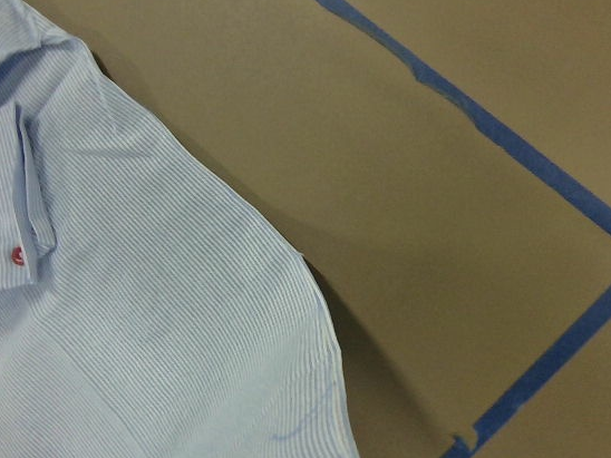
| the point at x=482, y=275 observed depth | 25.7 cm |
| farthest of the point at x=487, y=129 and the point at x=104, y=197 | the point at x=104, y=197 |
| real distance the point at x=58, y=323 to the point at x=482, y=275 | 25.9 cm |
| direct distance the point at x=520, y=354–the point at x=104, y=197 | 25.5 cm |
| depth at the point at x=187, y=410 | 29.7 cm |
| farther target (the point at x=520, y=354, the point at x=58, y=323) | the point at x=58, y=323 |
| the point at x=187, y=410 ↔ the point at x=282, y=242 distance | 11.2 cm |
| measured depth of the point at x=282, y=242 | 28.8 cm |
